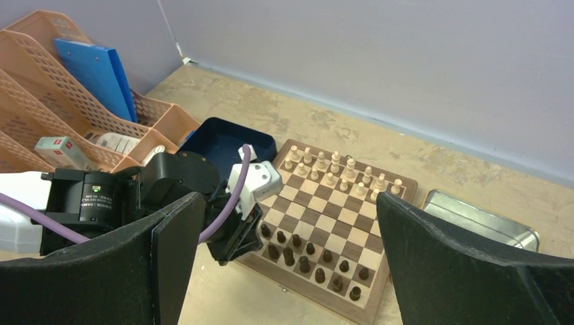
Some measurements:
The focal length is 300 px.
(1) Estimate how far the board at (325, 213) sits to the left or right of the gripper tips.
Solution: 6.4 cm right
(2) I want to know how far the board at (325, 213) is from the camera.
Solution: 54.6 cm
